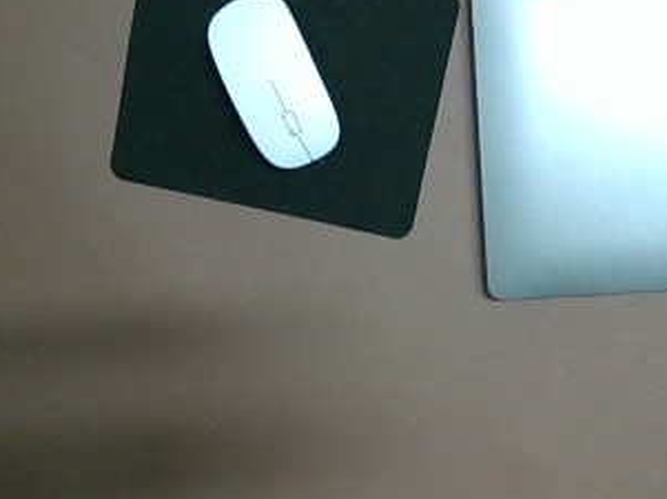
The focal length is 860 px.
Say the depth of the surface at column 171, row 18. Measure in m. Answer: 0.570
What's the 3D distance the surface at column 116, row 216 to the surface at column 473, row 49, in m? Answer: 0.261
I want to know how far the surface at column 477, row 180 is from the camera. Measure in m. Answer: 0.559
